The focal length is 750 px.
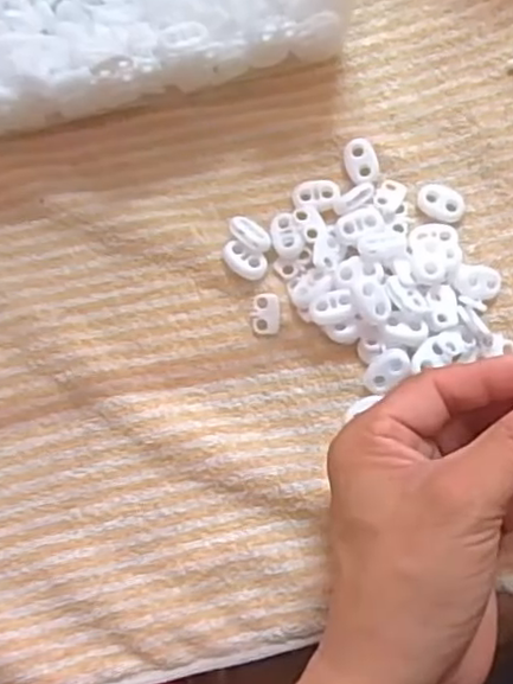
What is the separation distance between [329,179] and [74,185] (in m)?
0.125

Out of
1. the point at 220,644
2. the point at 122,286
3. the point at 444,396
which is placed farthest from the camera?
the point at 122,286

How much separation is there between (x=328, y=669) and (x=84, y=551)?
131 millimetres

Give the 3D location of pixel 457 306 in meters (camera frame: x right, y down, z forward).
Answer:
(0.090, -0.016, 0.327)

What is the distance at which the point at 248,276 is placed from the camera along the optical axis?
1.122 ft

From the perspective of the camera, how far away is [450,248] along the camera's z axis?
33.2 centimetres

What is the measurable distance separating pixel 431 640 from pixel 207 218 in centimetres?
21.2

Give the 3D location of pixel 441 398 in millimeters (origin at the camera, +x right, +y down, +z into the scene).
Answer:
(71, 22, 283)

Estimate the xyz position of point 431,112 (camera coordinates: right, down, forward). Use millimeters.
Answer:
(86, -112, 359)

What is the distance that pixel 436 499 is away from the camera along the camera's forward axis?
245 mm

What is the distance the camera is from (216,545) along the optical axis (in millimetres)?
327

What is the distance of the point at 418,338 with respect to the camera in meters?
0.326

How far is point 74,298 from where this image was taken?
0.358 meters

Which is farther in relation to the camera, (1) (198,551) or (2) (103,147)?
(2) (103,147)

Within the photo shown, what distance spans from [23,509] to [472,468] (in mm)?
202

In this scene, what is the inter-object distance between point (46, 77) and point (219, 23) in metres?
0.080

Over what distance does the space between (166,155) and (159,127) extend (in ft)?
0.053

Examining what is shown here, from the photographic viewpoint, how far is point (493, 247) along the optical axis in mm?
341

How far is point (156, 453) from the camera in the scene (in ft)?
1.103

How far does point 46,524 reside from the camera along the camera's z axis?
337 mm

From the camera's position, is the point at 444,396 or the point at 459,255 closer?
the point at 444,396

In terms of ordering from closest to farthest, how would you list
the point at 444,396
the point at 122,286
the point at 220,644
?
1. the point at 444,396
2. the point at 220,644
3. the point at 122,286

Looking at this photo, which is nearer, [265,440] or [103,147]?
[265,440]
